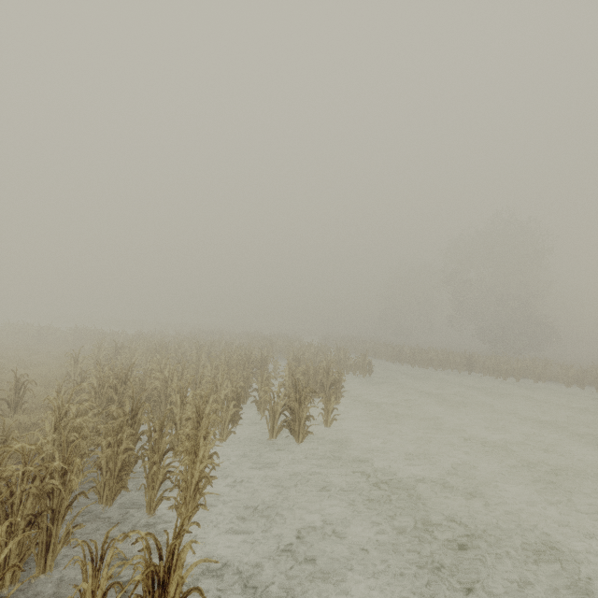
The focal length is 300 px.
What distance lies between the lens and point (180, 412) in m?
7.47

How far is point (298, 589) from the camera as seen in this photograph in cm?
423

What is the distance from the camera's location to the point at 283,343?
1125 inches

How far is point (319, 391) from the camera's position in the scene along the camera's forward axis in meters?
12.8

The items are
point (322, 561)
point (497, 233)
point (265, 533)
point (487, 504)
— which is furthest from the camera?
point (497, 233)

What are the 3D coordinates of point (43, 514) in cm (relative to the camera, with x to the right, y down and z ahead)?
(-338, 285, 395)

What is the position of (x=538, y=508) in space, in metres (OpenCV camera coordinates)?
(5.41, 4.74, 6.75)

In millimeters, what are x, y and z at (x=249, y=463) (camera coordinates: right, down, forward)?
(-1255, 4221, 7652)

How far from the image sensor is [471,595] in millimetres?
4383

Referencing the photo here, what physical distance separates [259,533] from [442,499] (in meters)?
4.31

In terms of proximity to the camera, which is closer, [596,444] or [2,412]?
[2,412]

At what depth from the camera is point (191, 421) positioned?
6.62 meters

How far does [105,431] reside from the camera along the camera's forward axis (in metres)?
6.11

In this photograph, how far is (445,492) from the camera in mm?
7113

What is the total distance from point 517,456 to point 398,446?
3.77 m

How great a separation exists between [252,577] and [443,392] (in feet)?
53.8

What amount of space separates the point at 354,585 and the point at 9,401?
31.1 feet

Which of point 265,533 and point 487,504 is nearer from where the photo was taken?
point 265,533

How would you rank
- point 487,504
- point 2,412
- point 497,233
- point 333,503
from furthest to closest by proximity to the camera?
point 497,233
point 2,412
point 487,504
point 333,503

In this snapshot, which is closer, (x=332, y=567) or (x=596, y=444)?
(x=332, y=567)
